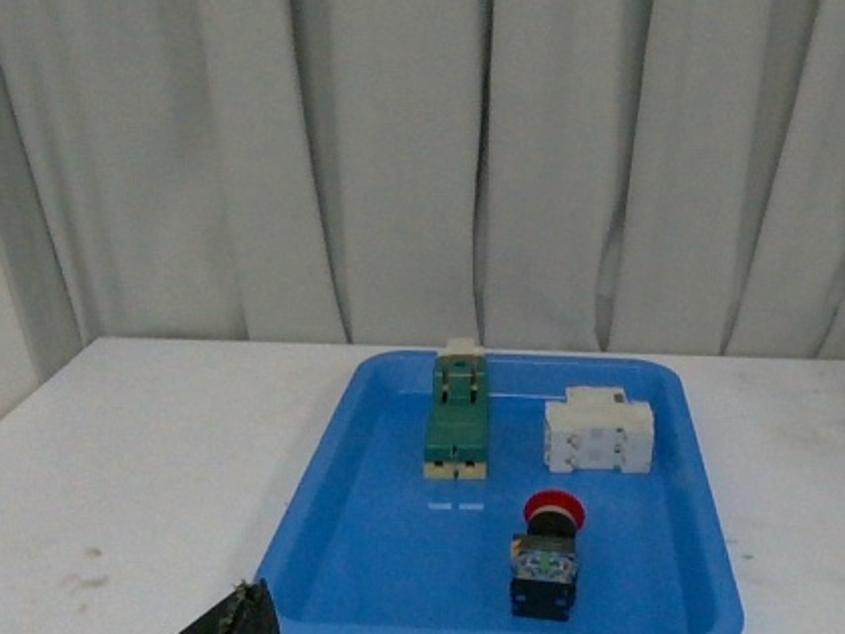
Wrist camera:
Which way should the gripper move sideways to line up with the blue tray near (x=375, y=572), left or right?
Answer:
Left
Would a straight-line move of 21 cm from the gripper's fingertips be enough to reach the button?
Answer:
No
